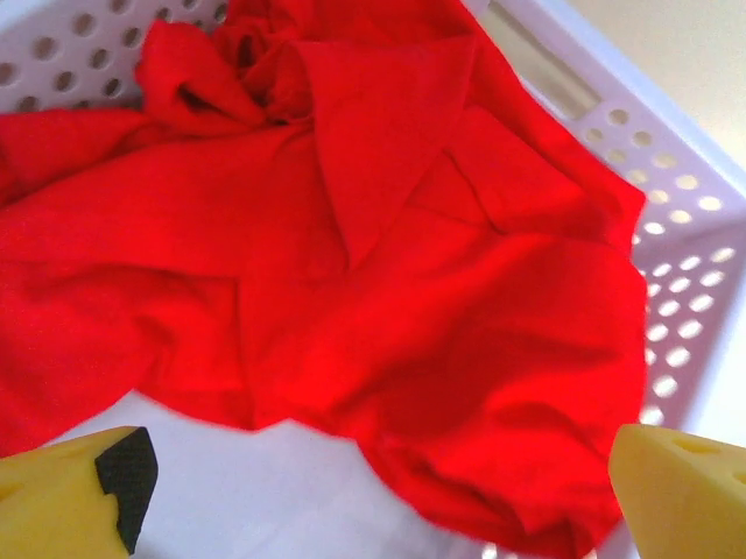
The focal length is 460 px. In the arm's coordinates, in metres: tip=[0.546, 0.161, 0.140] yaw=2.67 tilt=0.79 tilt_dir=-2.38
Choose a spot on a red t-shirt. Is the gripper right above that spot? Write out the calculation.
Red t-shirt: at (350, 290)
Where the gripper would land: (304, 433)
Error right in the image ~ 0.010 m
Error up in the image ~ 0.051 m
Image right, in the arm's axes = (cos(yaw), sin(yaw)) = (cos(2.67), sin(2.67)) = (-0.891, 0.454)
Image up, in the arm's axes = (-sin(yaw), cos(yaw)) = (-0.454, -0.891)
Move = error right * image right + error up * image up = 0.010 * (-0.891, 0.454) + 0.051 * (-0.454, -0.891) = (-0.032, -0.041) m
Goal = tip + move = (0.546, 0.161) + (-0.032, -0.041) = (0.514, 0.120) m
Length of the move = sqrt((-0.032)**2 + (-0.041)**2) = 0.052 m
Lined up (within 0.02 m)? 0.052 >= 0.02, so no
